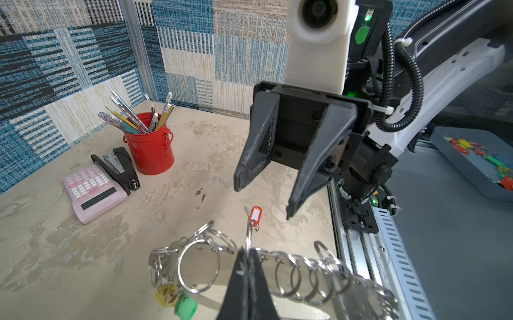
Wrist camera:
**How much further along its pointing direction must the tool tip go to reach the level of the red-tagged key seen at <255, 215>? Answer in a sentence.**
In the gripper's forward direction, the gap from the tips to the red-tagged key seen at <255, 215> measures 9.1 in.

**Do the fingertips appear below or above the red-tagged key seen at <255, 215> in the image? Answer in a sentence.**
In the image, the fingertips are below the red-tagged key seen at <255, 215>.

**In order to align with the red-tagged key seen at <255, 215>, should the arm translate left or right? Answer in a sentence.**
From the hand's current position, the red-tagged key seen at <255, 215> is to the right.

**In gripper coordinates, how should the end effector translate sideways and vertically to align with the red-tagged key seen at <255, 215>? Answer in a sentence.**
In the gripper's frame, pointing the fingers straight at the red-tagged key seen at <255, 215> calls for a shift of 0.9 in to the right and 7.7 in down.

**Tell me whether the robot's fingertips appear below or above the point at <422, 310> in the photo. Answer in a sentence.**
In the photo, the robot's fingertips are above the point at <422, 310>.

